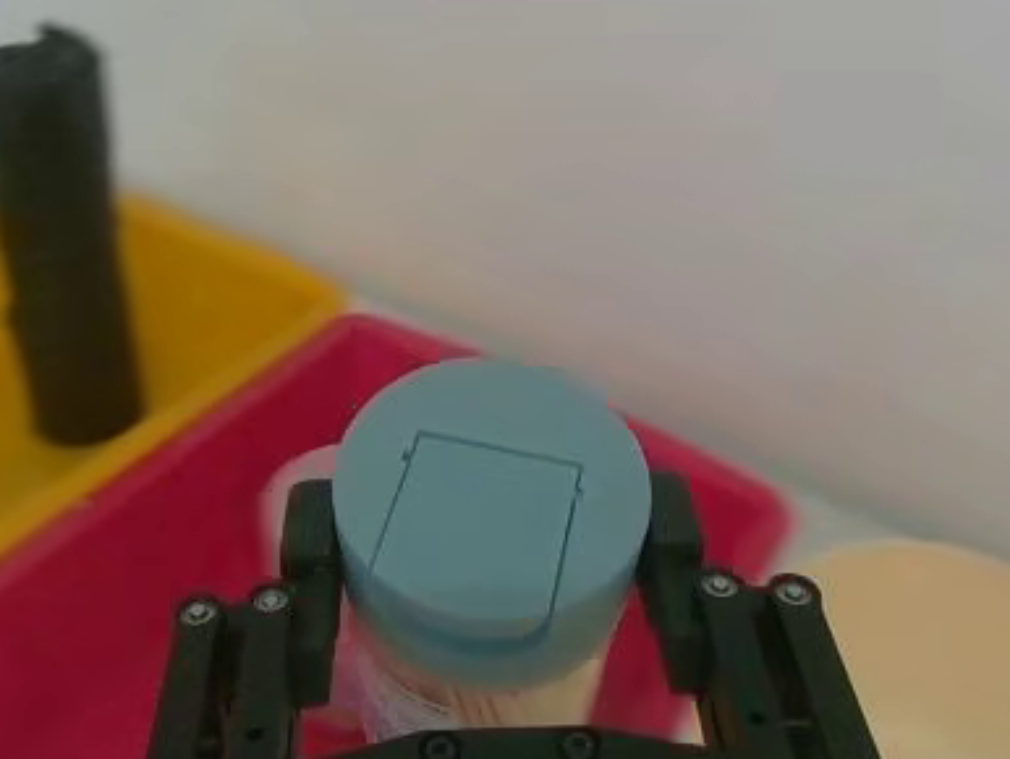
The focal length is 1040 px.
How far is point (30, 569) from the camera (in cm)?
29.3
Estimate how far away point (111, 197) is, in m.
0.387
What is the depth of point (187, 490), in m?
0.341
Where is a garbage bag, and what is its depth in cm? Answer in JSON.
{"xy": [61, 244], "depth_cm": 37.8}
